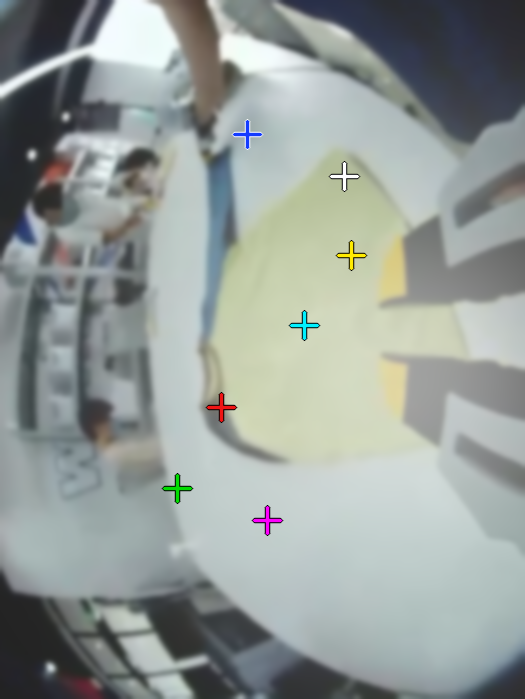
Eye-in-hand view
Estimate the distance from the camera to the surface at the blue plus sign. 409 mm
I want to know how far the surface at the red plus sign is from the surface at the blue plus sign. 547 mm
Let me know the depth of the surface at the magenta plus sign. 367 mm
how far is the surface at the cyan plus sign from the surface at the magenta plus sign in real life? 315 mm
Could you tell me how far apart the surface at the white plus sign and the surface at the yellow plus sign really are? 92 mm
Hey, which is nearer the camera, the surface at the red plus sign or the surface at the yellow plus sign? The surface at the yellow plus sign
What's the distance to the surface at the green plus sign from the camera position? 850 mm
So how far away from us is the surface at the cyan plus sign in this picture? 295 mm
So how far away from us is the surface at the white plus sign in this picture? 227 mm
